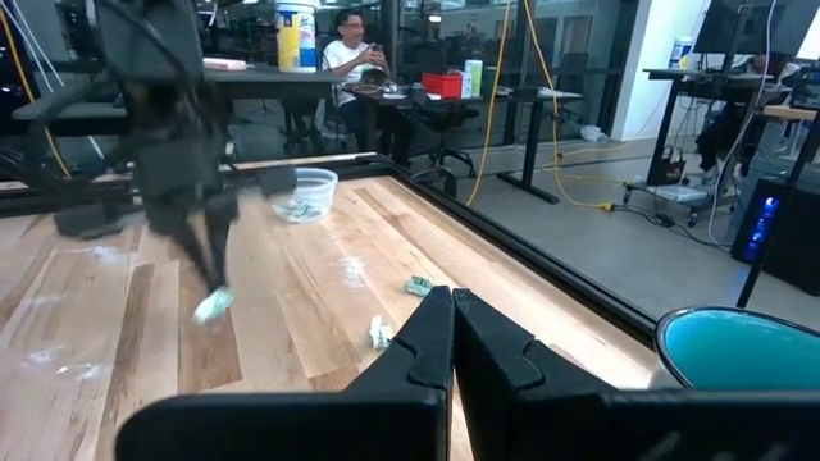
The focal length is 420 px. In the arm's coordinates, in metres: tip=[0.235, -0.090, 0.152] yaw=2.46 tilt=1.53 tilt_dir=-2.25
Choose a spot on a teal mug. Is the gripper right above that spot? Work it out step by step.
Teal mug: at (730, 350)
Going straight down, the gripper lands: below the picture
Offset right in the picture ≈ 0.167 m
Offset up in the picture ≈ 0.094 m
Picture right, in the arm's axes = (cos(yaw), sin(yaw)) = (cos(2.46), sin(2.46)) = (-0.777, 0.630)
Picture up, in the arm's axes = (-sin(yaw), cos(yaw)) = (-0.630, -0.777)
Move = offset right × picture right + offset up × picture up = 0.167 × (-0.777, 0.630) + 0.094 × (-0.630, -0.777) = (-0.189, 0.032) m
Goal = tip + move = (0.235, -0.090) + (-0.189, 0.032) = (0.046, -0.058) m
Length of the move = √((-0.189)² + 0.032²) = 0.192 m
Lined up (within 0.02 m)? 0.192 ≥ 0.02, so no
